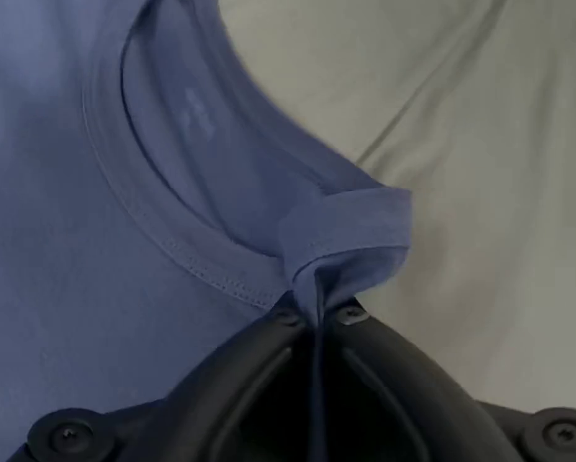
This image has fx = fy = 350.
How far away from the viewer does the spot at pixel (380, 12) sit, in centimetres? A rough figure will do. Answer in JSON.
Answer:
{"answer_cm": 19}
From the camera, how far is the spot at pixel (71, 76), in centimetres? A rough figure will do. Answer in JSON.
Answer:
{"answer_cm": 14}
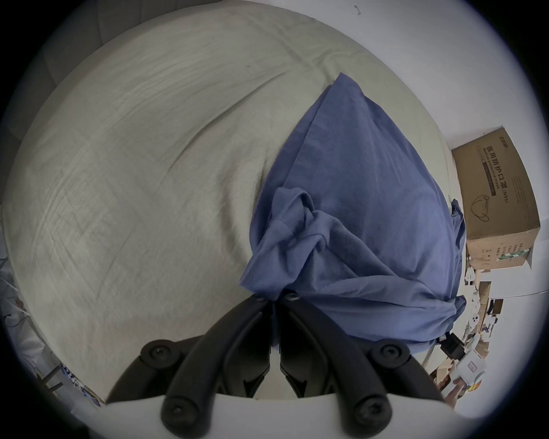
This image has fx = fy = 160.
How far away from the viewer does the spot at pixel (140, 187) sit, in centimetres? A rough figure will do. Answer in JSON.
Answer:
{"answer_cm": 9}
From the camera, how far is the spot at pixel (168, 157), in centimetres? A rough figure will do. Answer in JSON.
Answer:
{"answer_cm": 10}
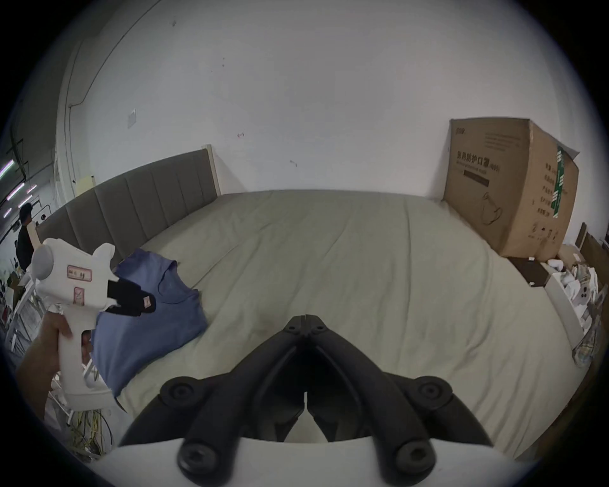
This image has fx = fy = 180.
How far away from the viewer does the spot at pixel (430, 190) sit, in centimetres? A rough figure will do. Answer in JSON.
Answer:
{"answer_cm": 88}
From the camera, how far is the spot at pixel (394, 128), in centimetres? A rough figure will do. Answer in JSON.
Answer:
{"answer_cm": 76}
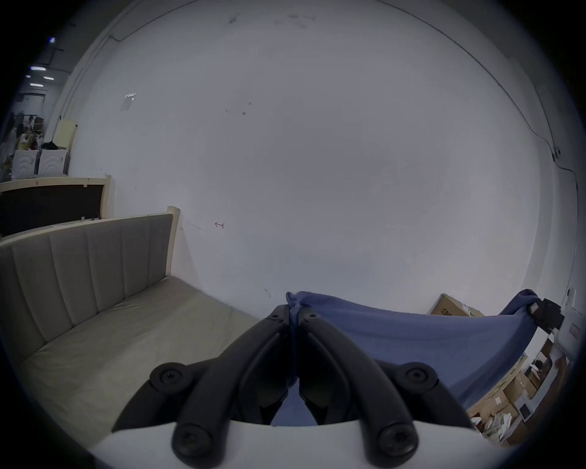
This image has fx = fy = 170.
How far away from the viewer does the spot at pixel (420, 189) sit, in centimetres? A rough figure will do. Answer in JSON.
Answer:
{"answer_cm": 64}
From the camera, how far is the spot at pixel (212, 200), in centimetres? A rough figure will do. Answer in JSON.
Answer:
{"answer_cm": 75}
